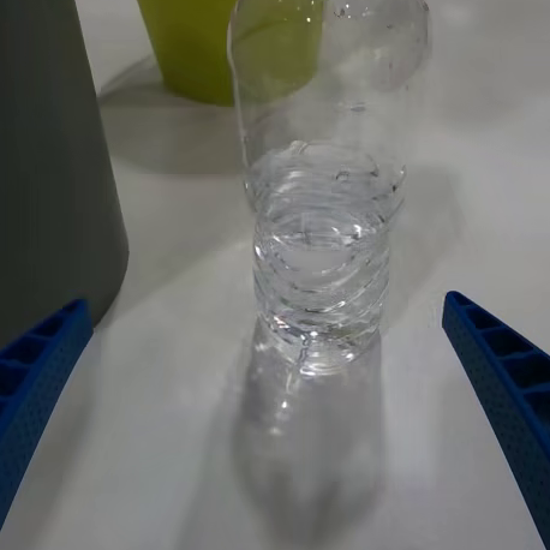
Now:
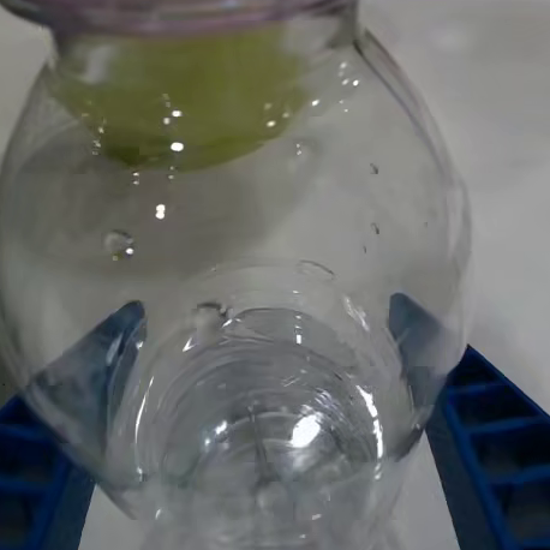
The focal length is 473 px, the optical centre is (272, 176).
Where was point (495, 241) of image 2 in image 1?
[482, 159]
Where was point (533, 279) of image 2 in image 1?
[510, 183]
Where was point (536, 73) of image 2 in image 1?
[528, 42]
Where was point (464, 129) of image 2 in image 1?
[464, 82]
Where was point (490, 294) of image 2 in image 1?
[475, 192]
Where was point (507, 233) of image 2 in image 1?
[492, 154]
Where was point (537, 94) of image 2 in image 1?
[527, 57]
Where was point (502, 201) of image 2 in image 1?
[491, 132]
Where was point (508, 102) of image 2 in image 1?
[502, 63]
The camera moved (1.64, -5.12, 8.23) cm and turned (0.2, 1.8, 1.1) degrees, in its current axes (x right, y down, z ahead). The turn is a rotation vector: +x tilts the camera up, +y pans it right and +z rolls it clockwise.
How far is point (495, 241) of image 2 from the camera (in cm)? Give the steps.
In image 1: (482, 159)
Lens distortion: small
With the camera's turn undone = (482, 159) rotated by (-0.2, -1.8, -1.1) degrees = (464, 157)
Parallax in y = 157 − 241 = -84 px
Pixels from centre = 157 − 176 = -19 px
Depth = (focal length × move down − pixels from centre × move ahead) / parallax = (473 × (-5.12) − (-19) × 8.23) / (-84) = (-2421.76 − (-156.37)) / (-84) = -2265.39 / (-84) = 27.0 cm
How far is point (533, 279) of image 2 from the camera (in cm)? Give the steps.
In image 1: (510, 183)
Lens distortion: small
With the camera's turn undone = (510, 183) rotated by (-0.2, -1.8, -1.1) degrees = (492, 180)
Parallax in y = 180 − 279 = -99 px
Pixels from centre = 180 − 176 = 4 px
Depth = (focal length × move down − pixels from centre × move ahead) / parallax = (473 × (-5.12) − 4 × 8.23) / (-99) = (-2421.76 − 32.92) / (-99) = -2454.68 / (-99) = 24.8 cm
